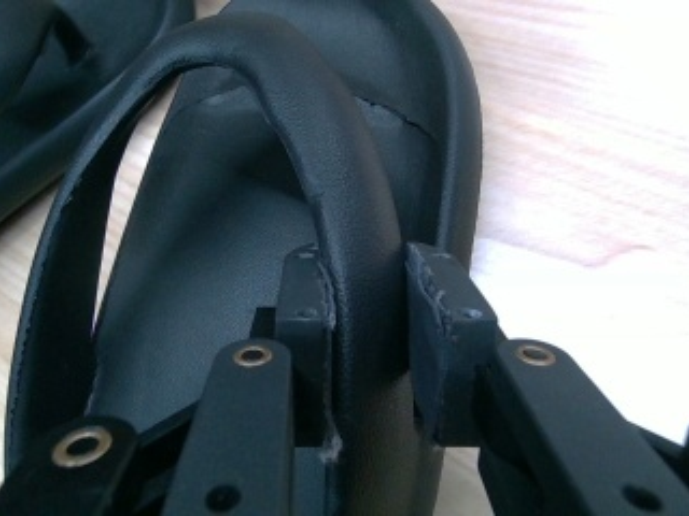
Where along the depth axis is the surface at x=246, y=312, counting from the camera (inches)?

5.8 inches

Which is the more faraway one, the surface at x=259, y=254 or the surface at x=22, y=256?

the surface at x=22, y=256

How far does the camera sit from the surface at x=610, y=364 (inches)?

5.4 inches

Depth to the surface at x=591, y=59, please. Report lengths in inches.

6.8 inches

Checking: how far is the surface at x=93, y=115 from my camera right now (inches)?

7.6 inches

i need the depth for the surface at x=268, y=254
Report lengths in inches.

6.1 inches

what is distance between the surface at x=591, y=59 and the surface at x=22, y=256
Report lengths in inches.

9.4 inches

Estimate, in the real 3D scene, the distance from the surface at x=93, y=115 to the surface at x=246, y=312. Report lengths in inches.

4.7 inches

